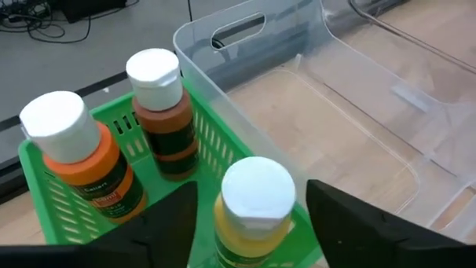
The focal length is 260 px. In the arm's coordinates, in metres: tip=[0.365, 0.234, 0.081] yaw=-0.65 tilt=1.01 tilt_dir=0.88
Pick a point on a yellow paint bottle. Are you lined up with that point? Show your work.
Yellow paint bottle: pixel (257, 197)
Going straight down, the gripper lands at: (250, 188)
Gap right in the image ≈ 0.000 m
Gap up in the image ≈ -0.013 m
Image right, in the arm's axes = (cos(yaw), sin(yaw)) = (cos(-0.65), sin(-0.65)) = (0.796, -0.605)
Image up, in the arm's axes = (-sin(yaw), cos(yaw)) = (0.605, 0.796)
Move = gap right × image right + gap up × image up = 0.000 × (0.796, -0.605) + (-0.013) × (0.605, 0.796) = (-0.008, -0.010) m
Goal = tip + move = (0.365, 0.234) + (-0.008, -0.010) = (0.357, 0.224) m
Distance to move = √((-0.008)² + (-0.010)²) = 0.013 m
Lined up (within 0.02 m)? 0.013 < 0.02, so yes
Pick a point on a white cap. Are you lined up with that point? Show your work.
White cap: pixel (60, 125)
Going straight down, the gripper lands at: (250, 188)
Gap right in the image ≈ -0.082 m
Gap up in the image ≈ 0.020 m
Image right, in the arm's axes = (cos(yaw), sin(yaw)) = (cos(-0.65), sin(-0.65)) = (0.796, -0.605)
Image up, in the arm's axes = (-sin(yaw), cos(yaw)) = (0.605, 0.796)
Move = gap right × image right + gap up × image up = -0.082 × (0.796, -0.605) + 0.020 × (0.605, 0.796) = (-0.053, 0.066) m
Goal = tip + move = (0.365, 0.234) + (-0.053, 0.066) = (0.312, 0.300) m
Distance to move = √((-0.053)² + 0.066²) = 0.085 m
Lined up (within 0.02 m)? 0.085 ≥ 0.02, so no
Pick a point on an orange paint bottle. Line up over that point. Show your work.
Orange paint bottle: pixel (84, 157)
Going straight down, the gripper lands at: (250, 188)
Gap right in the image ≈ -0.078 m
Gap up in the image ≈ 0.017 m
Image right, in the arm's axes = (cos(yaw), sin(yaw)) = (cos(-0.65), sin(-0.65)) = (0.796, -0.605)
Image up, in the arm's axes = (-sin(yaw), cos(yaw)) = (0.605, 0.796)
Move = gap right × image right + gap up × image up = -0.078 × (0.796, -0.605) + 0.017 × (0.605, 0.796) = (-0.052, 0.061) m
Goal = tip + move = (0.365, 0.234) + (-0.052, 0.061) = (0.313, 0.295) m
Distance to move = √((-0.052)² + 0.061²) = 0.080 m
Already lined up (within 0.02 m)? 0.080 ≥ 0.02, so no
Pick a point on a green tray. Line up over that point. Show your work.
Green tray: pixel (73, 224)
Going straight down, the gripper lands at: (250, 188)
Gap right in the image ≈ -0.098 m
Gap up in the image ≈ 0.001 m
Image right, in the arm's axes = (cos(yaw), sin(yaw)) = (cos(-0.65), sin(-0.65)) = (0.796, -0.605)
Image up, in the arm's axes = (-sin(yaw), cos(yaw)) = (0.605, 0.796)
Move = gap right × image right + gap up × image up = -0.098 × (0.796, -0.605) + 0.001 × (0.605, 0.796) = (-0.077, 0.060) m
Goal = tip + move = (0.365, 0.234) + (-0.077, 0.060) = (0.288, 0.294) m
Distance to move = √((-0.077)² + 0.060²) = 0.098 m
Already lined up (within 0.02 m)? 0.098 ≥ 0.02, so no
